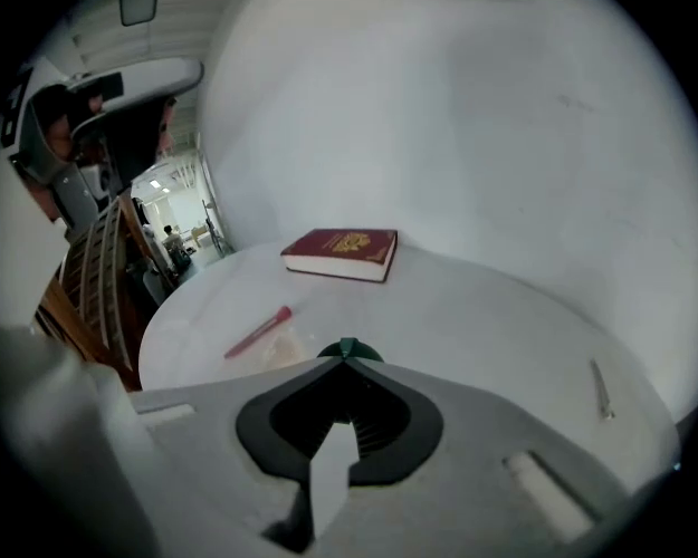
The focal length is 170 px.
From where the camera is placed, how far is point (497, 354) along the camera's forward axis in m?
0.154

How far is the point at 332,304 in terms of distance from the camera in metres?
0.263

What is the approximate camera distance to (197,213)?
316.9 cm

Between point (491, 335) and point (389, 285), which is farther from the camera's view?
point (389, 285)

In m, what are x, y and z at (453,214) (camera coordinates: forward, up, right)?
(0.275, 0.120, 0.197)

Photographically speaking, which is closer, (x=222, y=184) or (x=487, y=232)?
(x=487, y=232)

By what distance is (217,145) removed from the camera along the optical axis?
1.052 meters

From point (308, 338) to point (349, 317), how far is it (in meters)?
0.062

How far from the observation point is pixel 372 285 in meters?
0.287

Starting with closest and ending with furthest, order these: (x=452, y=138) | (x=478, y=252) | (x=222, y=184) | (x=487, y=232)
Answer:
(x=452, y=138), (x=487, y=232), (x=478, y=252), (x=222, y=184)

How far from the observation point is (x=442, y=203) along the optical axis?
279mm

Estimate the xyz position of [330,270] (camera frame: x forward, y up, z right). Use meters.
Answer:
(0.314, 0.016, -0.036)

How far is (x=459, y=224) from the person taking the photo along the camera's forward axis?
0.277 metres

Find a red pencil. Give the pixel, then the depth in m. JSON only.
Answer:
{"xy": [258, 332], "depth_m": 0.224}

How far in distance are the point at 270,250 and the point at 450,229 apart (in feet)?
1.551

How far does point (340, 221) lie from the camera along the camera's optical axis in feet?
1.646

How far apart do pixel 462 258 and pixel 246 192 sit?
51.14 inches

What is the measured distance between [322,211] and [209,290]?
0.409 metres
